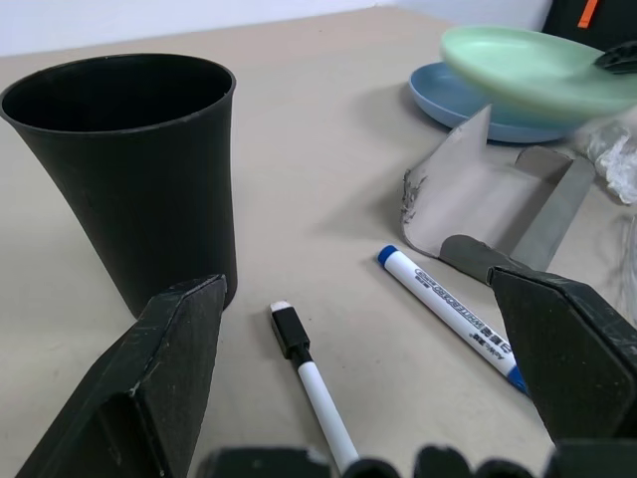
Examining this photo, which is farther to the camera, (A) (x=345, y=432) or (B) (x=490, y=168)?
(B) (x=490, y=168)

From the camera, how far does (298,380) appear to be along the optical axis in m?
0.16

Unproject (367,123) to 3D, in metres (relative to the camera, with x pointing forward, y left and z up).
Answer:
(0.346, -0.043, 0.103)

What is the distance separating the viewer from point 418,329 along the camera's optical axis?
18.9cm

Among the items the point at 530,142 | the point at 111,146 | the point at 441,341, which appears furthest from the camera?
the point at 530,142

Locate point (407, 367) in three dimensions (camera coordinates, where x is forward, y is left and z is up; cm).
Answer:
(17.3, -3.9, -5.6)

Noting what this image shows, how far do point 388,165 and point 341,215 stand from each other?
0.07m

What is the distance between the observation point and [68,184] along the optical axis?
124 millimetres

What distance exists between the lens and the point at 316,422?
15.2cm

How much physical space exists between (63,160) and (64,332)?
0.318 feet

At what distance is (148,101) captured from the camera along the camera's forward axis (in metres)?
0.16

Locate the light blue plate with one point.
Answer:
(468, 100)

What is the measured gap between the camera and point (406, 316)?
0.19 metres

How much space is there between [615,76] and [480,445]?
1.224 ft

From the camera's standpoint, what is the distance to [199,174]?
0.14m

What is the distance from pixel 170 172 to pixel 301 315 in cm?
9.5

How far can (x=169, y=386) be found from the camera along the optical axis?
0.07 meters

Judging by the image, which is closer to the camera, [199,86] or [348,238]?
[199,86]
